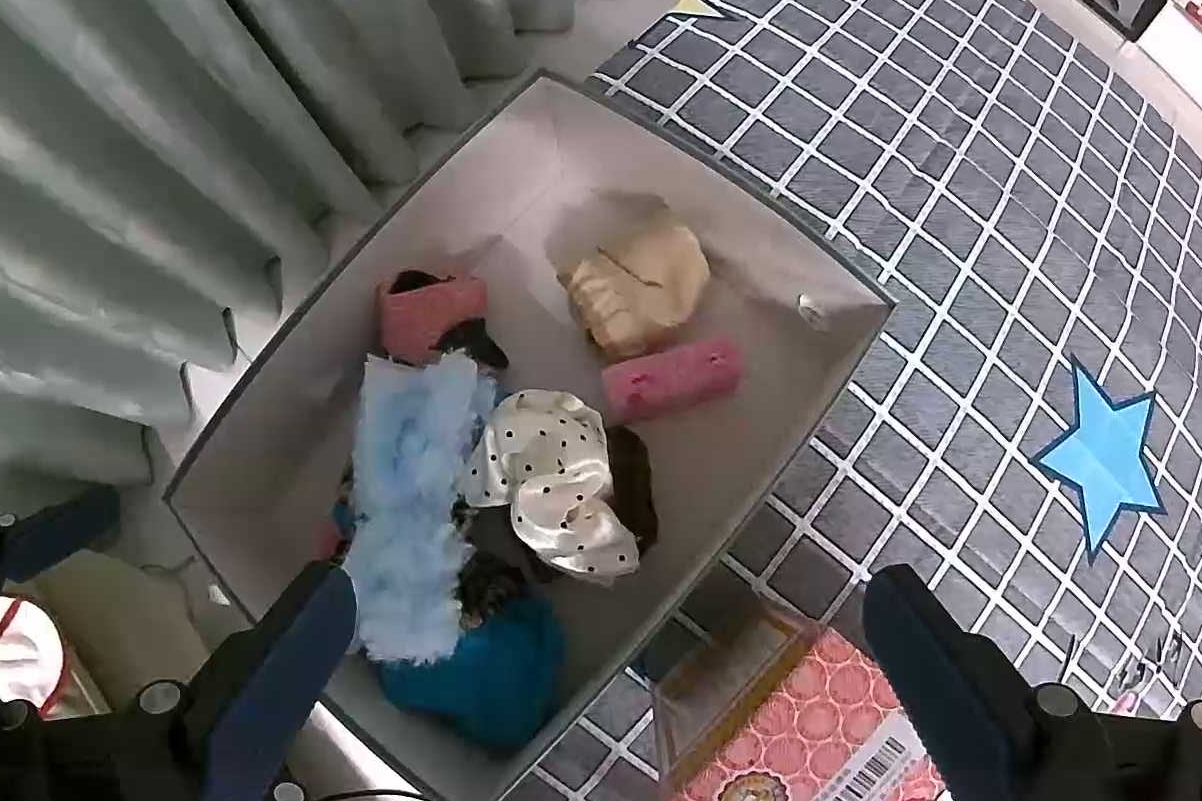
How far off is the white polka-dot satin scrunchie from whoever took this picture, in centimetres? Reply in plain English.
The white polka-dot satin scrunchie is at a depth of 22.4 cm.
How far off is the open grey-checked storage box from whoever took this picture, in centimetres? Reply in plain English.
The open grey-checked storage box is at a depth of 27.5 cm.
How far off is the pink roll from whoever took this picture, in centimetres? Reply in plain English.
The pink roll is at a depth of 28.8 cm.
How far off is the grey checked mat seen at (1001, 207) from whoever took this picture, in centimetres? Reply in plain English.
The grey checked mat is at a depth of 34.5 cm.
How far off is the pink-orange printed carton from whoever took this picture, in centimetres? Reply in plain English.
The pink-orange printed carton is at a depth of 15.4 cm.
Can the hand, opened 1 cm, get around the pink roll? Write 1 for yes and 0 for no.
0
